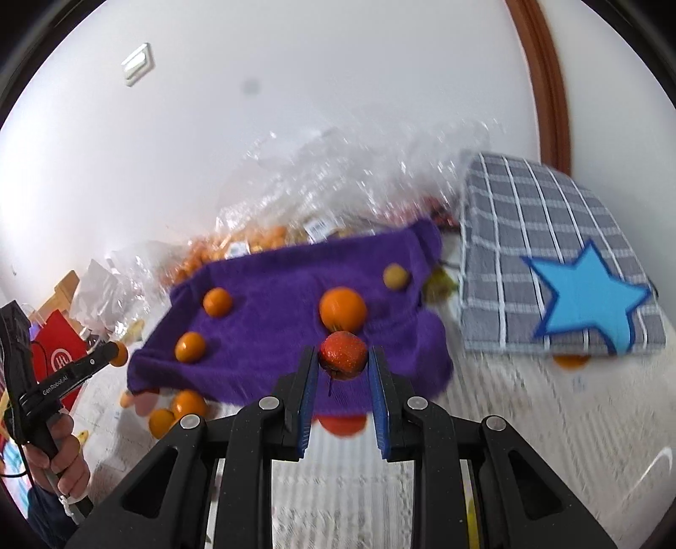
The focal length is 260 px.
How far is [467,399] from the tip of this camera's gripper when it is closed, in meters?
0.11

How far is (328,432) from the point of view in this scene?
0.576 ft

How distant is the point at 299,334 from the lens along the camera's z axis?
0.26 m

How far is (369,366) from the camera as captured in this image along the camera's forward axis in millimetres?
111

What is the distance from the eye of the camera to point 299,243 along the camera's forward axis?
0.39 metres

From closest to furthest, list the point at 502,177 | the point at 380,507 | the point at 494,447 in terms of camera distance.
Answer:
the point at 494,447
the point at 380,507
the point at 502,177

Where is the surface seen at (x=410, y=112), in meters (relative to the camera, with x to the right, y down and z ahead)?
(0.122, -0.319, 0.385)

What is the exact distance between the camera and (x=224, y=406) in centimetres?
21.3

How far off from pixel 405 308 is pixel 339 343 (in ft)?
0.42

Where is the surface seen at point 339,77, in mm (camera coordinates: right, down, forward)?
(-7, -373, 353)

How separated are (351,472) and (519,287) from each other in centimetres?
21.2

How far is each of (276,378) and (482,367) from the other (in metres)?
0.16

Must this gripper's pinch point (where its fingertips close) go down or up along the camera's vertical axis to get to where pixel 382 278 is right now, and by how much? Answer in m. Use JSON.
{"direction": "up", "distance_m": 0.046}

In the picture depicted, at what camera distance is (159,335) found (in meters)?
0.28

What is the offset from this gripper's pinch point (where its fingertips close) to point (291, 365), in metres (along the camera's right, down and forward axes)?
(-0.049, 0.037, 0.103)

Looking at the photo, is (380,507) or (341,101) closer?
(380,507)

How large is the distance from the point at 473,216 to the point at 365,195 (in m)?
0.17

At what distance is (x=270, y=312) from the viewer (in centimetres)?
30.3

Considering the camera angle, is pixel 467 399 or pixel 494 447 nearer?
pixel 494 447

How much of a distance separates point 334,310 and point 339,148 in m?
0.29

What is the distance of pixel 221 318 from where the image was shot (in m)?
0.32

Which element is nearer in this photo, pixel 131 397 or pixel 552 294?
pixel 552 294

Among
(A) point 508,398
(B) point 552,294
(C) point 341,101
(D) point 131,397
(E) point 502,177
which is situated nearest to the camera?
(A) point 508,398

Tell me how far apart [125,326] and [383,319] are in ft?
1.50

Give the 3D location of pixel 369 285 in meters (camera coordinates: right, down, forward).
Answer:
(0.031, -0.002, 0.295)

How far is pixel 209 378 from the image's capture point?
0.20m

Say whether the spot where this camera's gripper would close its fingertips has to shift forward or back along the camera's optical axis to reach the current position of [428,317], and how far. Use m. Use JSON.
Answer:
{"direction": "forward", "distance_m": 0.064}
